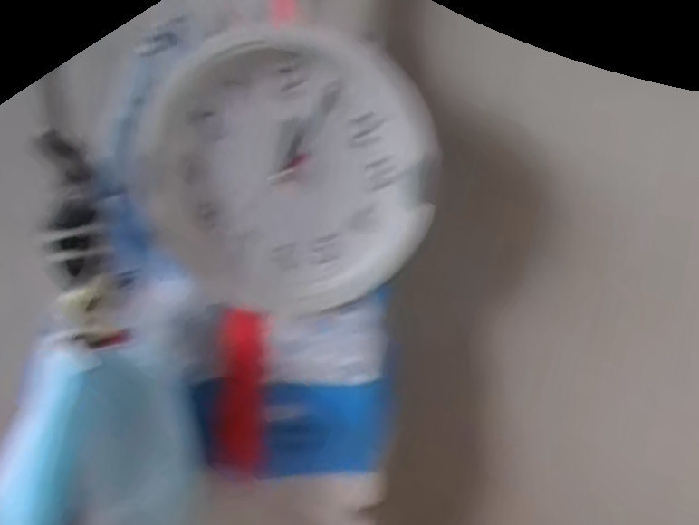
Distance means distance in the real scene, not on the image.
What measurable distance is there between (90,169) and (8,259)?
6.0cm

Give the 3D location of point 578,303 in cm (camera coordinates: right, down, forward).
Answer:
(18.5, 3.3, 57.2)

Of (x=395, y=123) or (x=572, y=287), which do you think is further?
(x=572, y=287)

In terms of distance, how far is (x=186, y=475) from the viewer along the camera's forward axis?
1.249ft

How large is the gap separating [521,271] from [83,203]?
33.6cm

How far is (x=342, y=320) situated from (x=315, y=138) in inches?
4.16

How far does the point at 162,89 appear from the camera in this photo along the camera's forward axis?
0.396m

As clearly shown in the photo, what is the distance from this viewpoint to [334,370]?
1.392 ft

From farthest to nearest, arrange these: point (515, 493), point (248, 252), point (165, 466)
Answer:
point (515, 493) → point (248, 252) → point (165, 466)

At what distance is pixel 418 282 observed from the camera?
0.495 m

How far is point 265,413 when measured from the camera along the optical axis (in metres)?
0.430

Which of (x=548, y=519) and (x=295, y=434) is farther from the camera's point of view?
(x=548, y=519)

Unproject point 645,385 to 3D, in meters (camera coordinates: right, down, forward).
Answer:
(0.239, 0.099, 0.573)

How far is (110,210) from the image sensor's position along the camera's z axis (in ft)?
1.251

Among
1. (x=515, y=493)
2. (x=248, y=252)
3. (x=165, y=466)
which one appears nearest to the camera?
(x=165, y=466)

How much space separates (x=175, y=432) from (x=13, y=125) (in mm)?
174

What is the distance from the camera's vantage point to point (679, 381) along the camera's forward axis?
577 millimetres

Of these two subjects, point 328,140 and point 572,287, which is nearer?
point 328,140

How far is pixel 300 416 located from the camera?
0.432 m

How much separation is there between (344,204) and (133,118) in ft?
0.417

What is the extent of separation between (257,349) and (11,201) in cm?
16.1

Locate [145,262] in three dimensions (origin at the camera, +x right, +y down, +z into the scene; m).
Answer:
(-0.125, 0.000, 0.432)

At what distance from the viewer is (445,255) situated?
0.515m
